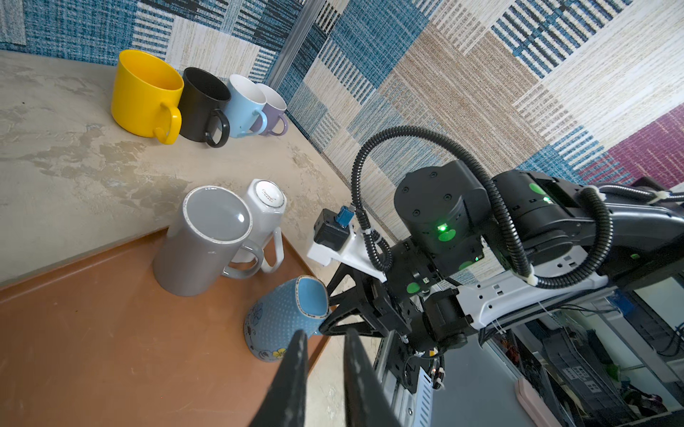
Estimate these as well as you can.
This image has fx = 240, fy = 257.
Prompt: Which edge of the image, left or right, should be trimmed inward to remove the yellow mug at column 148, row 92 while keeping the blue mug at column 293, row 309?
[A] left
[B] right
Response: [A] left

Prompt: If pixels are streamed from the bottom row upward, does the yellow mug at column 148, row 92 arrive after the blue mug at column 293, row 309?
[A] yes
[B] no
Response: [A] yes

Prompt: Panning a tight window horizontally from the yellow mug at column 148, row 92 toward the blue mug at column 293, row 309: is that a pan to the right or left?
[A] left
[B] right
Response: [B] right

